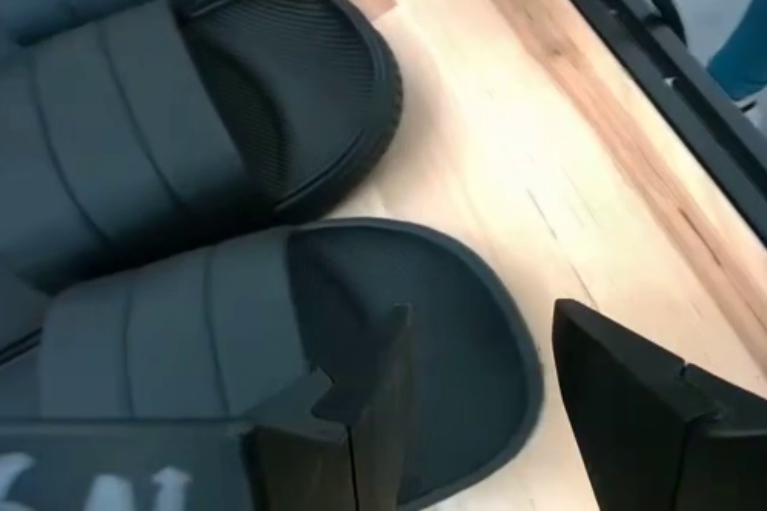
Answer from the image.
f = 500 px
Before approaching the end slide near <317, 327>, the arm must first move 45 mm left and 14 mm down.
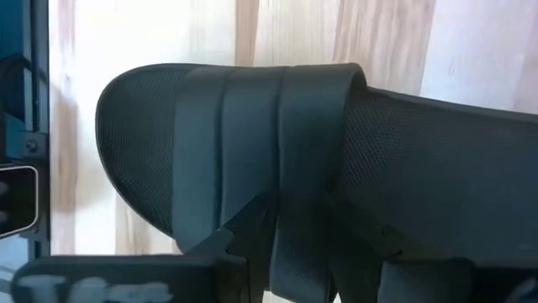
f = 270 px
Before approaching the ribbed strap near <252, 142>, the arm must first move 18 mm left and 21 mm up.
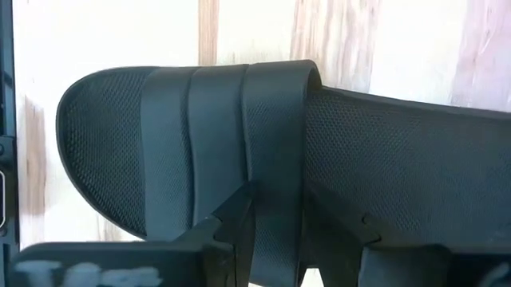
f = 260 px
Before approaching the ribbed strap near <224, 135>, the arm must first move 24 mm left and 20 mm up.
